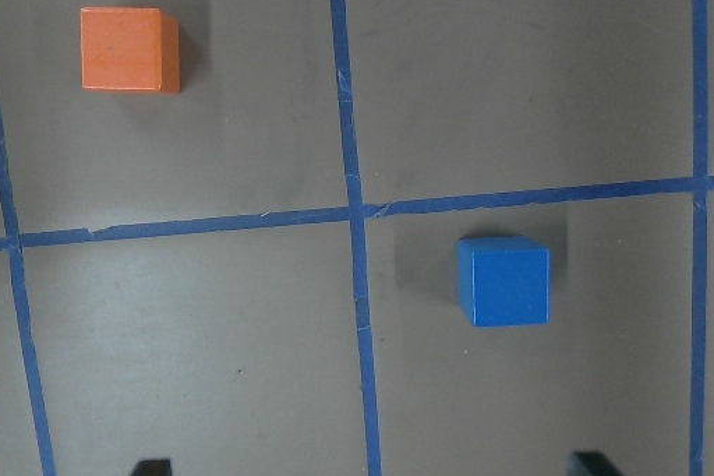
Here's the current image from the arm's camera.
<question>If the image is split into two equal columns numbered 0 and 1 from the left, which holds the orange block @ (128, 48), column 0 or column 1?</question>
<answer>column 0</answer>
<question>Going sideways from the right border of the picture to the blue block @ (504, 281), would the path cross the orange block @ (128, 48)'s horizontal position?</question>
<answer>no</answer>
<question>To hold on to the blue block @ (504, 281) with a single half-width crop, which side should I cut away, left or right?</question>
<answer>left</answer>
